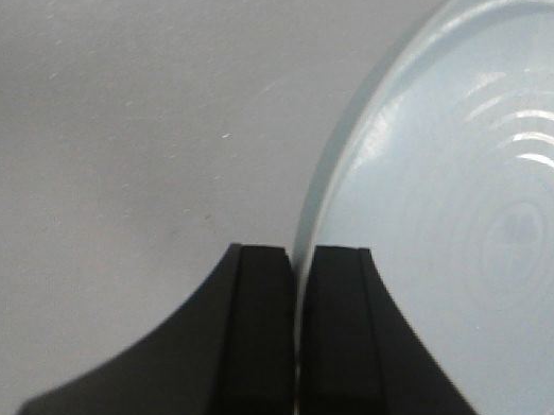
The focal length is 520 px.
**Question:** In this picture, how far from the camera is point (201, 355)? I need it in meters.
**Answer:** It's roughly 0.077 m from the lens.

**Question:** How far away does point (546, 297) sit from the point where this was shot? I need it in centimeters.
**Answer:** I'd estimate 18.1 cm.

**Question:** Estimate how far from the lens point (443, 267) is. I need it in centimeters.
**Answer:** The camera is 15.9 cm from point (443, 267).

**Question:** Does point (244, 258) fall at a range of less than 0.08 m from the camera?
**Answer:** no

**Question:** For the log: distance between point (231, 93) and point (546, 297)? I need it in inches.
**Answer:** 5.9 in or so.

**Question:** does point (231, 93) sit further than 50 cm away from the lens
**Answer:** no

